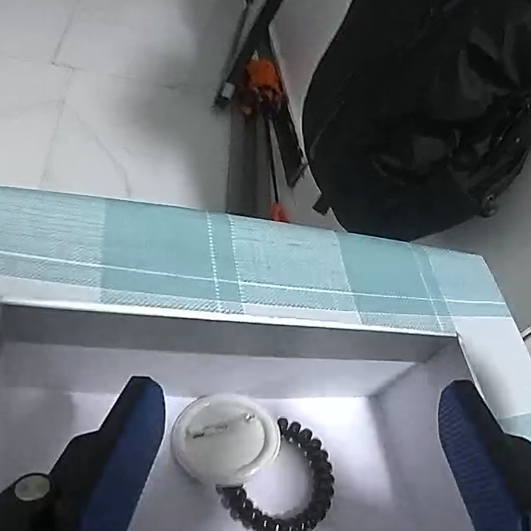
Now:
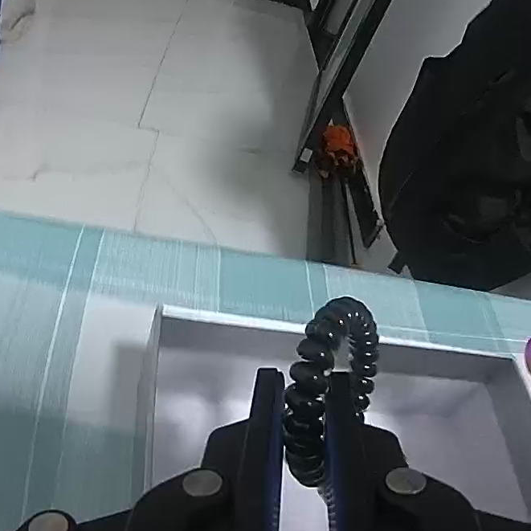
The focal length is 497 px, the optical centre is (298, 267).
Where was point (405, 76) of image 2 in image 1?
[335, 7]
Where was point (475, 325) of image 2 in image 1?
[410, 285]
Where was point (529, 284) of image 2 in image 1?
[467, 233]
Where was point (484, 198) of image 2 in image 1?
[418, 137]
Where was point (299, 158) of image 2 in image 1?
[220, 94]
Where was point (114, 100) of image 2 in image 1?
[29, 38]
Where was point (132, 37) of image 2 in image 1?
out of view
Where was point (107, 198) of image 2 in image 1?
[17, 142]
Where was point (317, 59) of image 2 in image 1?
out of view
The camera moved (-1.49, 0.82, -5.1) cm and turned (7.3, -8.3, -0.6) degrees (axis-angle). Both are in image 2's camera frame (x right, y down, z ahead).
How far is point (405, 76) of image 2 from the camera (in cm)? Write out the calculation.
In image 1: (335, 7)
Lens distortion: too large to triangulate
Depth by eye ≈ 106.7 cm
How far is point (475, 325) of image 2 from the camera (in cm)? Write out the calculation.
In image 1: (410, 285)
Lens distortion: too large to triangulate
Depth by eye ≈ 34.7 cm
